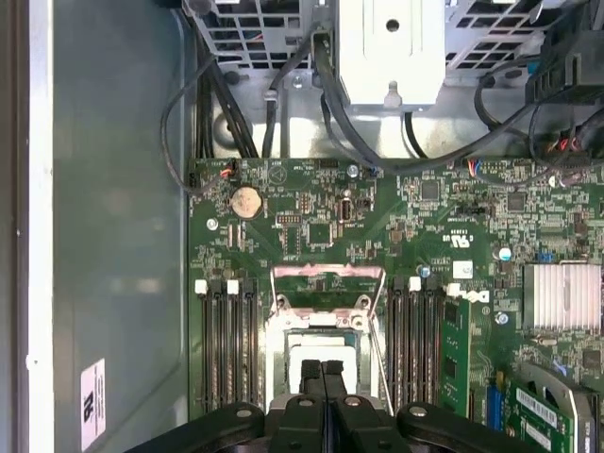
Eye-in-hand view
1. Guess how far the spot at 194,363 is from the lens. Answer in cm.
About 25.3 cm.
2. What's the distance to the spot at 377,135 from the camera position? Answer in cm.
About 26.4 cm from the camera.
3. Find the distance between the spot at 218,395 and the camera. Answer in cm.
Its depth is about 25.1 cm.
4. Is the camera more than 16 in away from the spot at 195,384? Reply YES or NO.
NO
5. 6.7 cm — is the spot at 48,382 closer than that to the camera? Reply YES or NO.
NO
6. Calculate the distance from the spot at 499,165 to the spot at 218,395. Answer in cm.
24.5 cm or so.
